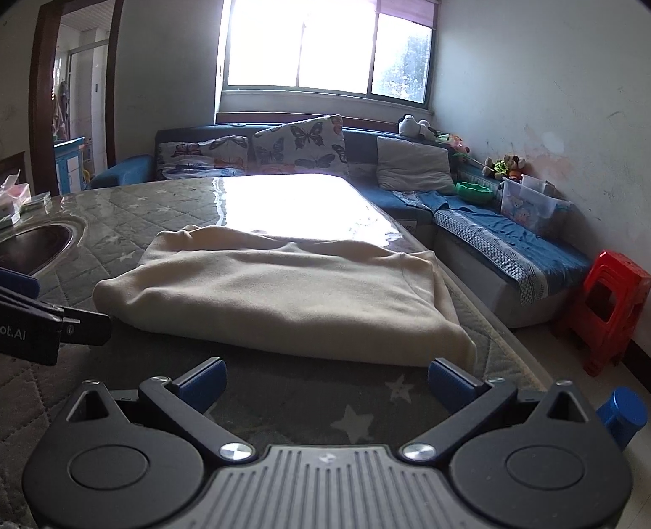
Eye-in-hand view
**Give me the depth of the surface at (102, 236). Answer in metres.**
0.346

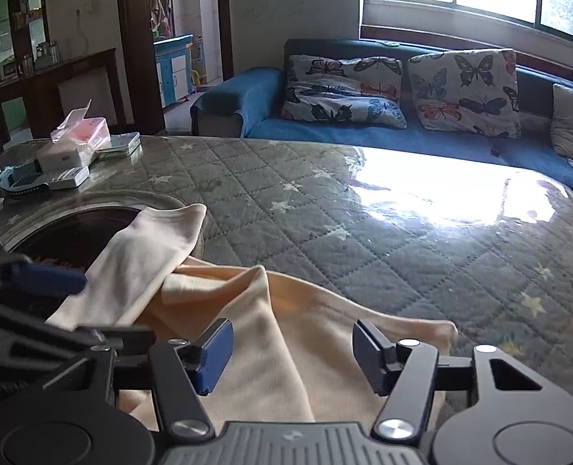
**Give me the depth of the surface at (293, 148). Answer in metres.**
0.510

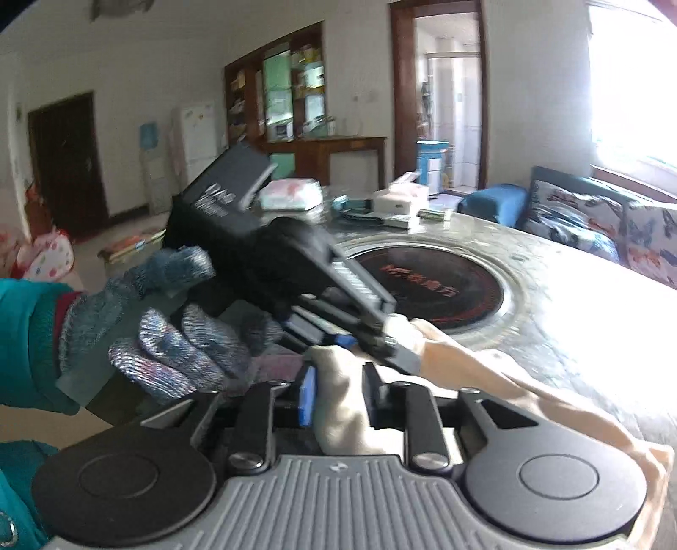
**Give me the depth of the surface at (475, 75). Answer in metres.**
3.236

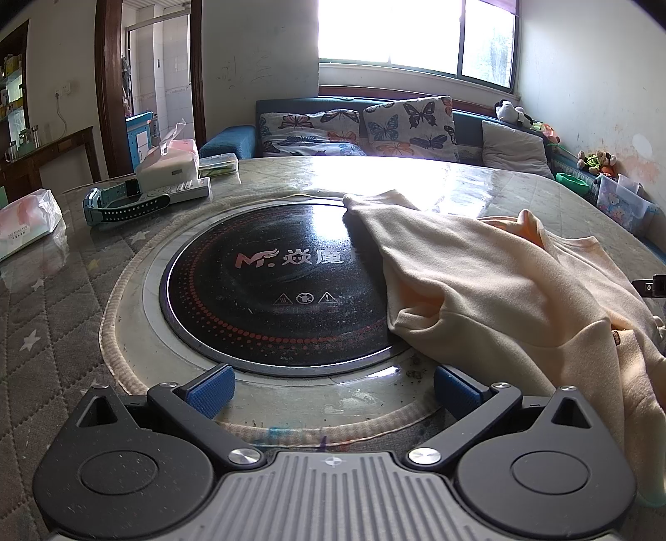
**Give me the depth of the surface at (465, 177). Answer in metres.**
0.470

